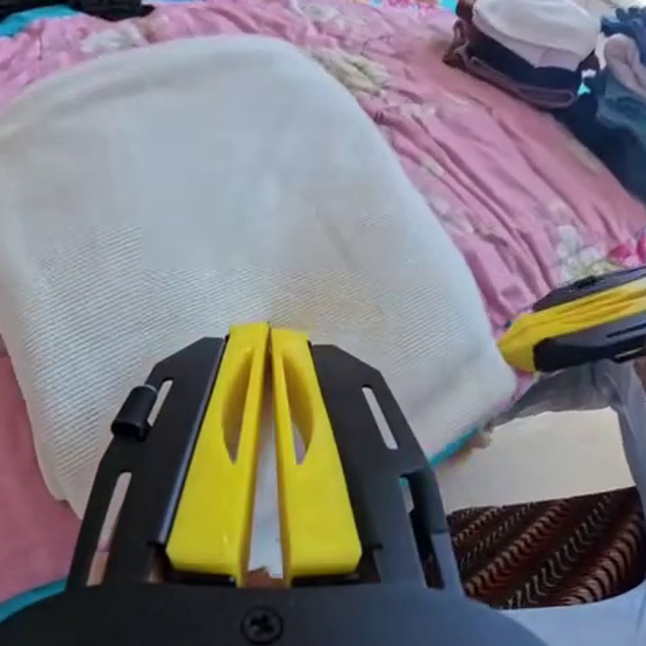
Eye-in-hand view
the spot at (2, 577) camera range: 15.3 cm
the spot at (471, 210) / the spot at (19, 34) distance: 81.9 cm
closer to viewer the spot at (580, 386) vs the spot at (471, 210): the spot at (471, 210)
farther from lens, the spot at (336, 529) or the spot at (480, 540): the spot at (480, 540)
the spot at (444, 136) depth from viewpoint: 47.2 cm
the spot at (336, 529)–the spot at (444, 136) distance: 52.6 cm
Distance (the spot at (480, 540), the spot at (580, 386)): 30.7 cm
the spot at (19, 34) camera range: 43.2 cm
